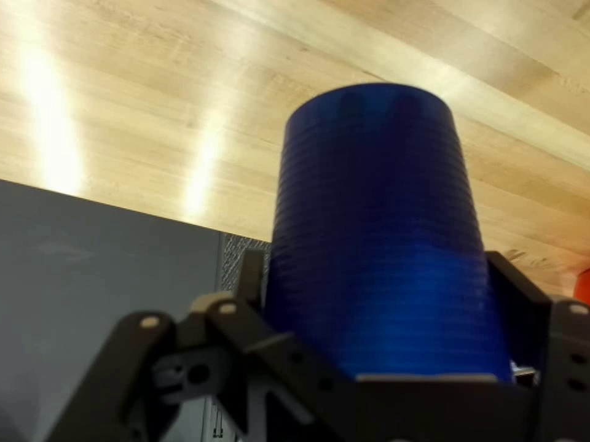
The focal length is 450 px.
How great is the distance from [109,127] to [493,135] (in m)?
0.27

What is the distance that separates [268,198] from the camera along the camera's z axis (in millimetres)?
400

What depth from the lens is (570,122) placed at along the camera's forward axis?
297 mm

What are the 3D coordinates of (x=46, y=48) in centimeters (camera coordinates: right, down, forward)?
(-14.0, -9.7, 25.1)

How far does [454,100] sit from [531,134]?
0.07 meters

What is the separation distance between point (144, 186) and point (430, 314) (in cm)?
32.2

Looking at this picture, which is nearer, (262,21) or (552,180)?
(262,21)

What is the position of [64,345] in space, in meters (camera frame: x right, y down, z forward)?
(-0.612, 0.331, 1.188)

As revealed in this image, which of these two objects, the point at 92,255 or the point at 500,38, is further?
the point at 92,255

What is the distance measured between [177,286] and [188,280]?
67mm

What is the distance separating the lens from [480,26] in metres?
0.23

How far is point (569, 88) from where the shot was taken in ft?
0.88

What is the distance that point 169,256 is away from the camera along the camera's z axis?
1.57m

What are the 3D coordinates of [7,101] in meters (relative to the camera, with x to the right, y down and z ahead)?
(-0.188, -0.078, 0.293)

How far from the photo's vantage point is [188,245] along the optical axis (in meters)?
1.68

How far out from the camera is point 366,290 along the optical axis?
12.0 cm

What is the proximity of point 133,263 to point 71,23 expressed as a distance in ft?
4.20

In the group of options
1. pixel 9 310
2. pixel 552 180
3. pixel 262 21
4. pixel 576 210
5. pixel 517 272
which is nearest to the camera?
pixel 517 272

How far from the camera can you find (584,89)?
27.0cm

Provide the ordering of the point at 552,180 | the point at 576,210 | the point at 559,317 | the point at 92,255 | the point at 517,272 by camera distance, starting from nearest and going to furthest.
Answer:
the point at 559,317, the point at 517,272, the point at 552,180, the point at 576,210, the point at 92,255

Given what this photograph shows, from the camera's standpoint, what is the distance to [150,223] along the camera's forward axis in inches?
60.80

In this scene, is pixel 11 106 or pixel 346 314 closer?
pixel 346 314

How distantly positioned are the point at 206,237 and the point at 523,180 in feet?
4.98
